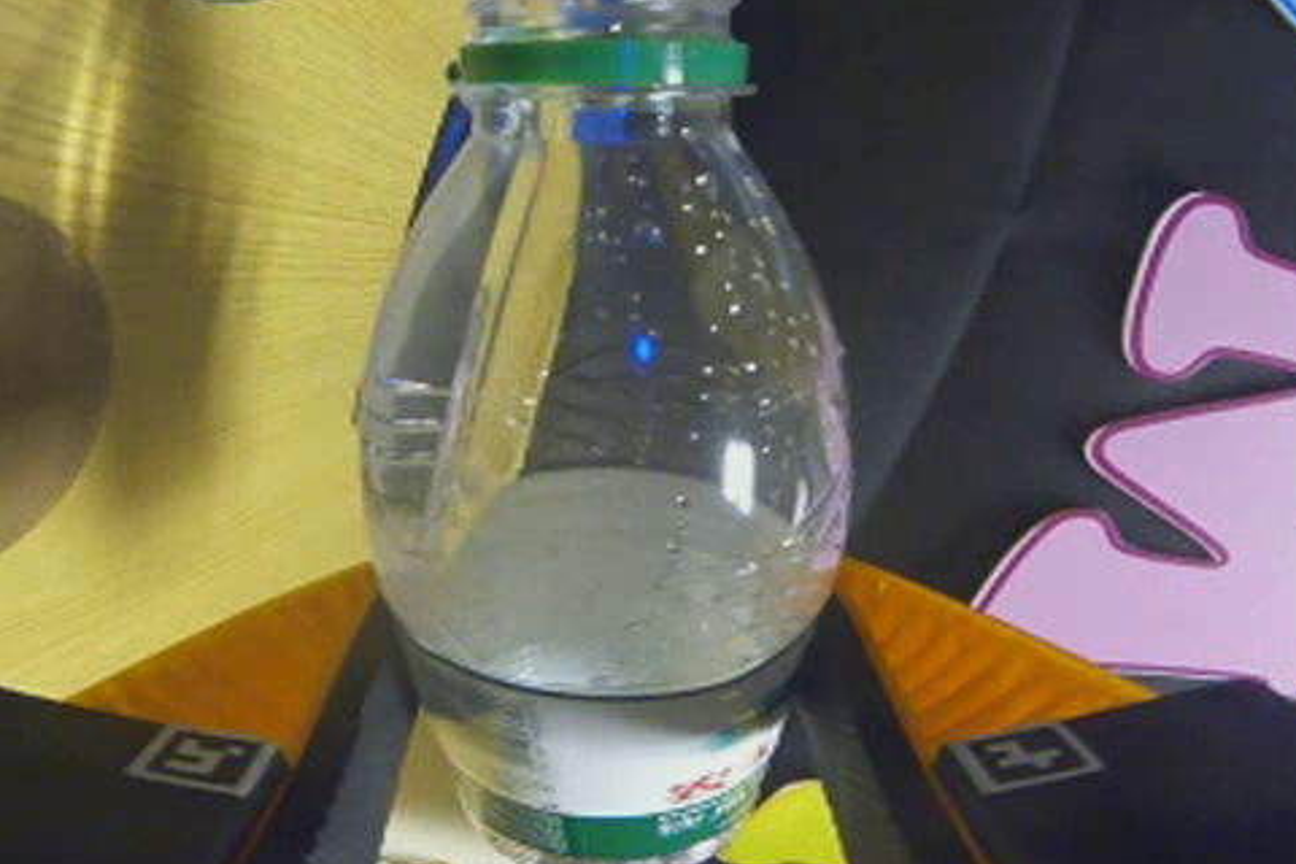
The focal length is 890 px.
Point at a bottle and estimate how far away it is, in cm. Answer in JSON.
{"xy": [608, 460], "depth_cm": 9.7}
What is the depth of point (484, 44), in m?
0.096
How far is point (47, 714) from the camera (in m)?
0.077
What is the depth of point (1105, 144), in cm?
48.8
